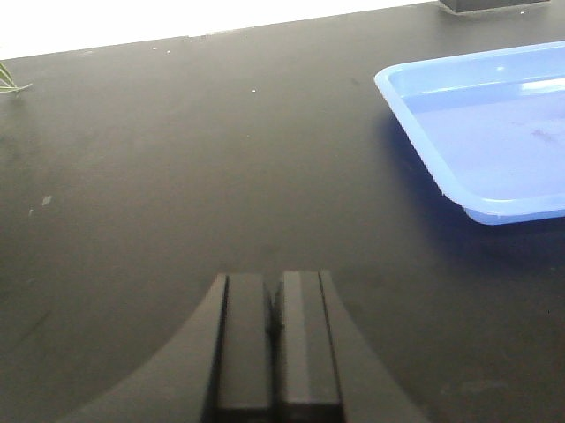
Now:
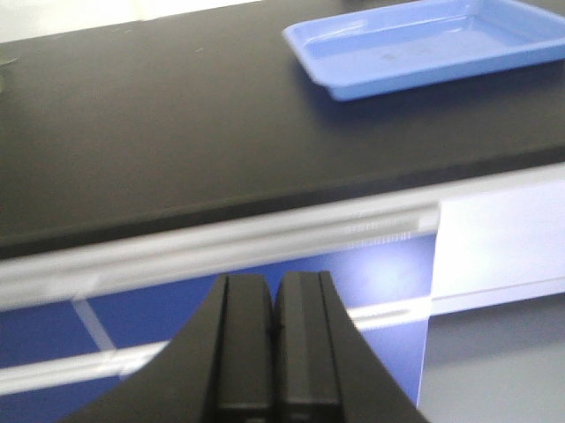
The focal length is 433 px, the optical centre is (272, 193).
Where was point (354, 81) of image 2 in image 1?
[521, 207]
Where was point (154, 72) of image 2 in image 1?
[194, 125]
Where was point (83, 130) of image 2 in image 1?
[80, 231]
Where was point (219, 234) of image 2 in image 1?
out of view
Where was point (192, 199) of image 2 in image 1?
out of view
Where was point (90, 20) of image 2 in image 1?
[127, 33]
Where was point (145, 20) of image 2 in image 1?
[192, 37]
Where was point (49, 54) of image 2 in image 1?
[71, 79]
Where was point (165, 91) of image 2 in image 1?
[204, 163]
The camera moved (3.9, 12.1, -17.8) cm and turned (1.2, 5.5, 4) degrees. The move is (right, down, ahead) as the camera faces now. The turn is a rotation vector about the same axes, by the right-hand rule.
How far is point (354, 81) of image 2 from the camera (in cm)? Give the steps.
Same point in image 1: (521, 207)
Lens distortion: small
Corrected for the turn = (521, 207) rotated by (-1.2, -5.5, -4) degrees = (469, 200)
Parallax in y = 200 - 81 = 119 px
Pixels from centre = 200 - 193 = 7 px
Depth = (focal length * move down - pixels from centre * move ahead) / parallax = (433 * 12.1 - 7 * (-17.8)) / 119 = (5239.3 - (-124.6)) / 119 = 5363.9 / 119 = 45.1 cm
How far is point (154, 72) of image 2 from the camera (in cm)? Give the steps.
Same point in image 1: (194, 125)
Lens distortion: small
Corrected for the turn = (194, 125) rotated by (-1.2, -5.5, -4) degrees = (146, 140)
Parallax in y = 140 - 72 = 68 px
Pixels from centre = 140 - 193 = -53 px
Depth = (focal length * move down - pixels from centre * move ahead) / parallax = (433 * 12.1 - (-53) * (-17.8)) / 68 = (5239.3 - 943.4) / 68 = 4295.9 / 68 = 63.2 cm
